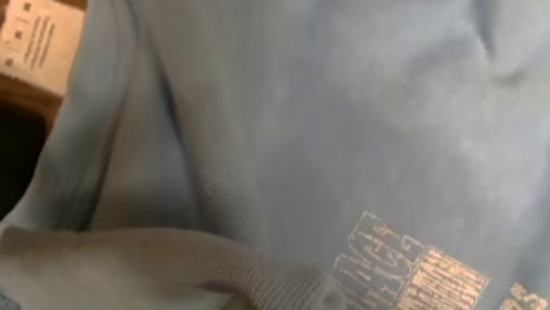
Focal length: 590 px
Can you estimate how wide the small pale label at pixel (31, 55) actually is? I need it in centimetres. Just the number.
2.3
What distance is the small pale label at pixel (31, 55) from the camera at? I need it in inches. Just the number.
7.0
